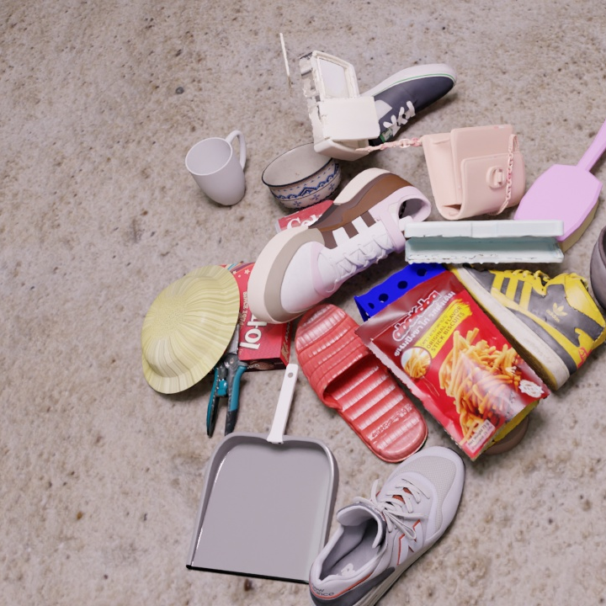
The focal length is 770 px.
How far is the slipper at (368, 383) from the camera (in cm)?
96.8
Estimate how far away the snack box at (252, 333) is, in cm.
105.4
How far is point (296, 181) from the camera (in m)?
1.102
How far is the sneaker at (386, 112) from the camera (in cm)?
117.3
